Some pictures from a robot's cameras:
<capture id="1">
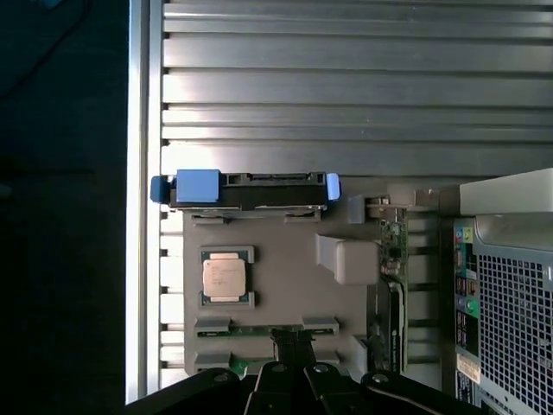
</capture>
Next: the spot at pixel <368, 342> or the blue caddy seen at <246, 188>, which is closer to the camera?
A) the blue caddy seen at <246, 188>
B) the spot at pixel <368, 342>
A
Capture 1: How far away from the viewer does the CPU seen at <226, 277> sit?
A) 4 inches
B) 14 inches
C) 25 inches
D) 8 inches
B
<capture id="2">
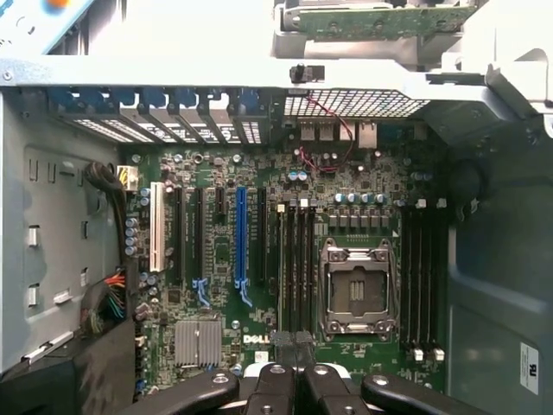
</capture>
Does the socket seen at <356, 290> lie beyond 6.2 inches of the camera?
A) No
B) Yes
B
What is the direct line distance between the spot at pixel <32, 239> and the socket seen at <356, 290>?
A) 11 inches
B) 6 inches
A
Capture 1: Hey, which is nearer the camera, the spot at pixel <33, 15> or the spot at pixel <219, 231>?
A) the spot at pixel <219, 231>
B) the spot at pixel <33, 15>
A
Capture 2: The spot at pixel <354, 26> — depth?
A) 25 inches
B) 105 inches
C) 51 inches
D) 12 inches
D
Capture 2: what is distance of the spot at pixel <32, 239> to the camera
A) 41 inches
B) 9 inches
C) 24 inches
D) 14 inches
B
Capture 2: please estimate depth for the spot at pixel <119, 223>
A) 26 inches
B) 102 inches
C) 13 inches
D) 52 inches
C
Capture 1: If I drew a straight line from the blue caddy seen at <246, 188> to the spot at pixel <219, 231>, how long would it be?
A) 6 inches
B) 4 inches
A
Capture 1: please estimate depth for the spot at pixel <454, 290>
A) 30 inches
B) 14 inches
B
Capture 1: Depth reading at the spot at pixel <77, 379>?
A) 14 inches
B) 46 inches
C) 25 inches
B
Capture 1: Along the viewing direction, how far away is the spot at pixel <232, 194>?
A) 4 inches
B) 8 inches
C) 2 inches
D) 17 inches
B
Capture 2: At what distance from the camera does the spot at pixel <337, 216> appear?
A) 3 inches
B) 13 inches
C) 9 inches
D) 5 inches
B
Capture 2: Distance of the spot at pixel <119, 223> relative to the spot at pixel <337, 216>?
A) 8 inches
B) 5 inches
A
